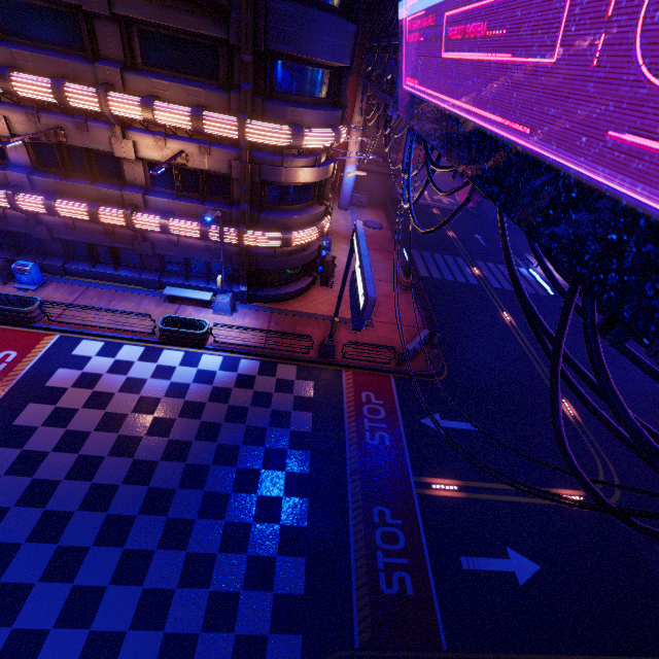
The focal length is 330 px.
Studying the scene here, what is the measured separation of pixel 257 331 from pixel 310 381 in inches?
166

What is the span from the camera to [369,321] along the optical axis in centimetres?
2017

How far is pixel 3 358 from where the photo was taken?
1397 cm

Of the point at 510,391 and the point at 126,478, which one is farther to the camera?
the point at 510,391

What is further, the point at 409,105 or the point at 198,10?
the point at 198,10

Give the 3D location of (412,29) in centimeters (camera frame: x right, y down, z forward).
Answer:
(229, -831, 912)

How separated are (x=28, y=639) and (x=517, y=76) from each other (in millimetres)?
15209

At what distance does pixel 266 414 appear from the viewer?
14211 millimetres

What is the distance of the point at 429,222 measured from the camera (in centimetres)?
3625

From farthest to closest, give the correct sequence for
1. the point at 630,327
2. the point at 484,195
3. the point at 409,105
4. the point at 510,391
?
1. the point at 510,391
2. the point at 409,105
3. the point at 484,195
4. the point at 630,327

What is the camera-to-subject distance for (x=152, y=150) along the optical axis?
14391 millimetres

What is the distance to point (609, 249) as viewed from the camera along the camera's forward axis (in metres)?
3.03

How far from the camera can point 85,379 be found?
13.9 m

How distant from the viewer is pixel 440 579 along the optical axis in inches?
422

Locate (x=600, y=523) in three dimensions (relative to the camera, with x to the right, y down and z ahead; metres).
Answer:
(10.84, 7.75, 13.16)

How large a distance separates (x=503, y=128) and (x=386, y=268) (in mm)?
21430

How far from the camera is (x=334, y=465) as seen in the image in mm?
12992

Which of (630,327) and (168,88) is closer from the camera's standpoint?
(630,327)

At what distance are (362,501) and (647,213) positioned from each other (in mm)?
12050

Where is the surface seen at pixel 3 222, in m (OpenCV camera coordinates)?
(-16.27, -5.32, 16.45)

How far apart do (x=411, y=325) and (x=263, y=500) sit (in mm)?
13361

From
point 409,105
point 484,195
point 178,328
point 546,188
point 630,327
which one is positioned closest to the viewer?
point 630,327

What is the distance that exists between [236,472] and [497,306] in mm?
21785
